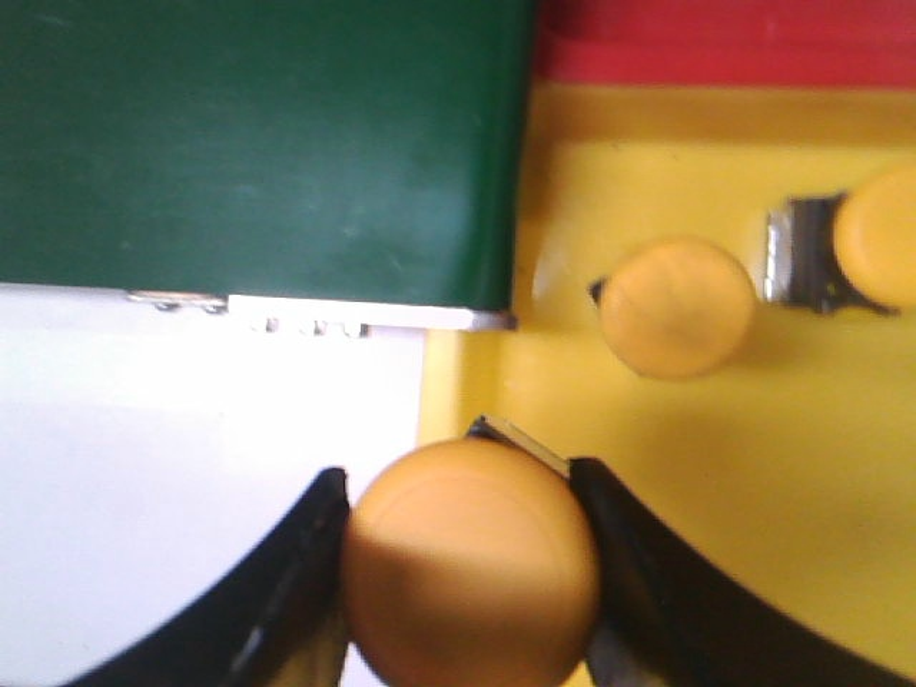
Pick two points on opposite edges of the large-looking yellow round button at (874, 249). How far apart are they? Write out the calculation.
Physical size ≈ 2.9 cm
Opposite edges: (874, 179), (874, 299)
Apparent size = 299 - 179 = 120 px
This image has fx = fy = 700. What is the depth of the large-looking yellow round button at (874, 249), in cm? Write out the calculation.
Distance = focal length * physical size / apparent size = 700 * 2.9 / 120 = 16.9 cm
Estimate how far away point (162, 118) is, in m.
0.20
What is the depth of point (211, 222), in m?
0.20
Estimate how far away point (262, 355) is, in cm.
27.3
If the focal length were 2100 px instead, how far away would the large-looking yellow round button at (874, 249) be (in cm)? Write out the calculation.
Distance = focal length * physical size / apparent size = 2100 * 2.9 / 120 = 50.8 cm
